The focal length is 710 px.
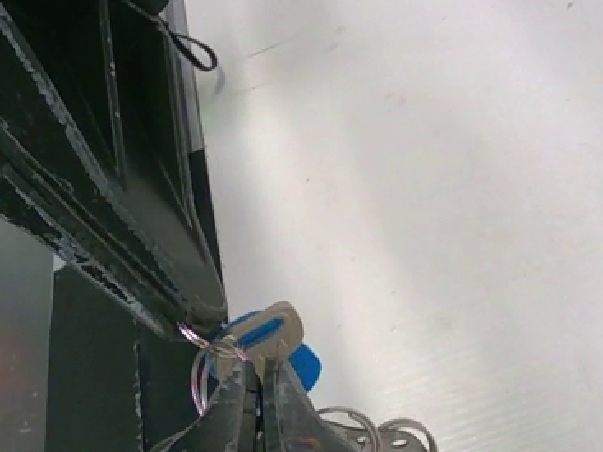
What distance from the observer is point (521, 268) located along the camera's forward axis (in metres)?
0.386

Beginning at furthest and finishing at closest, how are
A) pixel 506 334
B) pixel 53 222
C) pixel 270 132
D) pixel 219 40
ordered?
pixel 219 40, pixel 270 132, pixel 506 334, pixel 53 222

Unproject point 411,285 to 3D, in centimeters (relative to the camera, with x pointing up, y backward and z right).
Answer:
(-3.4, -40.2, 6.2)

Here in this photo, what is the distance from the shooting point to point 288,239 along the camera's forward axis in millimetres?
451

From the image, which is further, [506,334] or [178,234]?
[506,334]

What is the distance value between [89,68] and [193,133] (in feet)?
1.281

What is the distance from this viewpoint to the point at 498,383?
350mm

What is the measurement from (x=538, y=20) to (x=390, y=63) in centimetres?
10.2

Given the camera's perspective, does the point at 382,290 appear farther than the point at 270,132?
No

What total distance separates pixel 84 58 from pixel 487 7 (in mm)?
424

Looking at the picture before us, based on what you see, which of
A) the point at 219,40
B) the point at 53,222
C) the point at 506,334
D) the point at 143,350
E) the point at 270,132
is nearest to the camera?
the point at 53,222

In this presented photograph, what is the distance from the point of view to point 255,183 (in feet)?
1.611

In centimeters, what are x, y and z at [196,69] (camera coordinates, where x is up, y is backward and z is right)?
(12.8, -59.5, -8.7)

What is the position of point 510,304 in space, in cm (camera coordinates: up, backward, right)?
(-4.2, -37.5, 10.9)

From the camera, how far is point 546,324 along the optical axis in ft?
1.187

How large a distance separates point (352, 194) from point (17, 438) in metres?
0.260

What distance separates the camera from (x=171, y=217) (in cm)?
16.7

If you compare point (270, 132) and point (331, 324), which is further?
point (270, 132)

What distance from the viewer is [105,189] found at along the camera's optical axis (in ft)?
0.465

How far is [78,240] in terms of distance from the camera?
14.5 centimetres

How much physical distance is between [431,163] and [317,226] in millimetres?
81

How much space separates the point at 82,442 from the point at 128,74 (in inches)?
11.58

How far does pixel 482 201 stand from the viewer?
42.2cm
